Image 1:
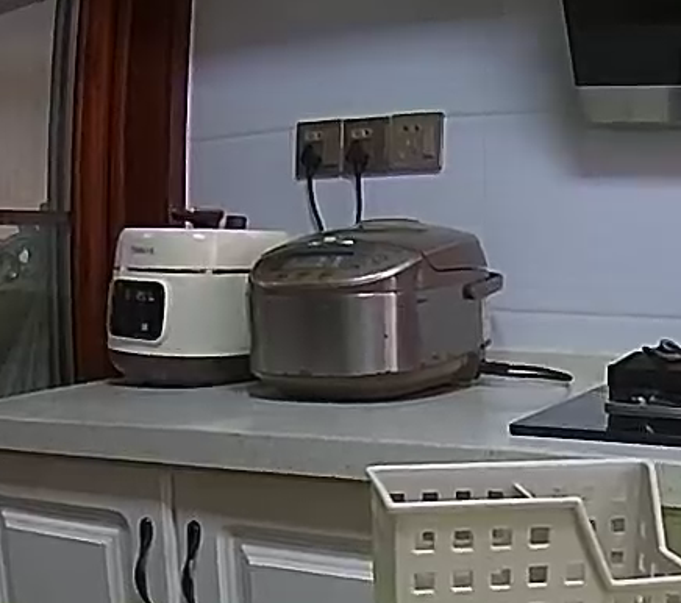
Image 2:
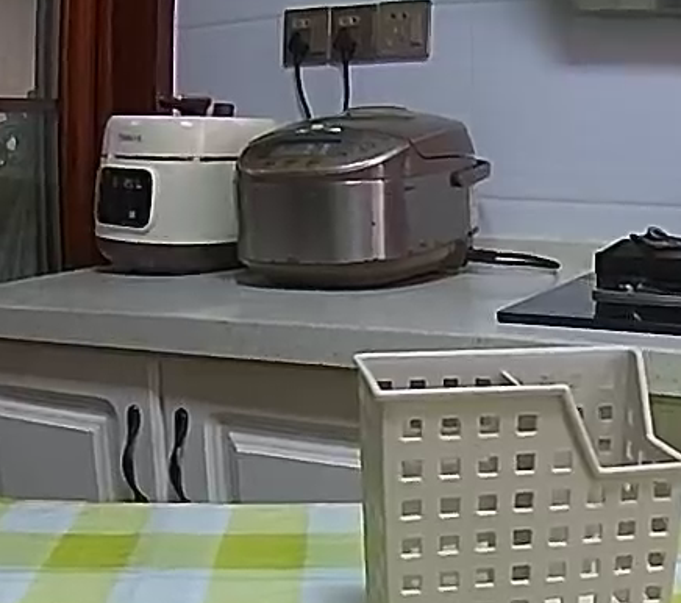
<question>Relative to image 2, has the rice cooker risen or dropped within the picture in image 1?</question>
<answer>dropped</answer>
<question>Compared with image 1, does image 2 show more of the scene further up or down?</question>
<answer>down</answer>
